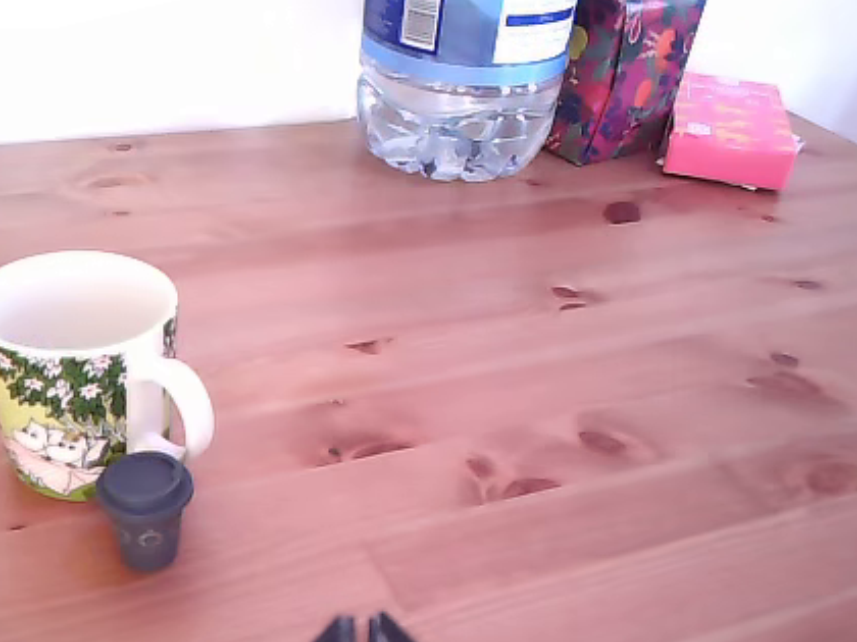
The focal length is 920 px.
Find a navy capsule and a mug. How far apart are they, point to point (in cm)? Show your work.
Navy capsule: pixel (149, 508), depth ~ 31.1 cm
Mug: pixel (72, 371), depth ~ 31.7 cm
Offset across the image ~ 5.4 cm
Depth offset = 31.7 - 31.1 = 0.6 cm
Distance = sqrt(offset across the image**2 + depth offset**2) = sqrt(5.4**2 + 0.6**2) = 5.4 cm
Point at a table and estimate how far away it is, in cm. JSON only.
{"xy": [641, 535], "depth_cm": 37.6}
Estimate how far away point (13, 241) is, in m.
0.50
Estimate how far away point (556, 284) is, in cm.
51.2
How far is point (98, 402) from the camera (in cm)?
32.9
